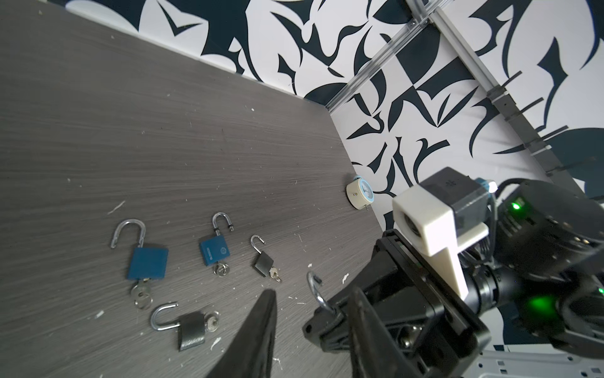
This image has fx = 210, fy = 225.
Vertical direction in the photo, the big blue padlock located at (149, 259) to the little grey padlock located at (196, 323): down.
Horizontal move in the image needed to bring the silver key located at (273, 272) to the big blue padlock located at (149, 259): left.
the location of the silver key located at (273, 272) relative to the little grey padlock located at (196, 323), in camera left/right, up/down, forward/back: 8.2 centimeters right, 1.6 centimeters up and 11.3 centimeters forward
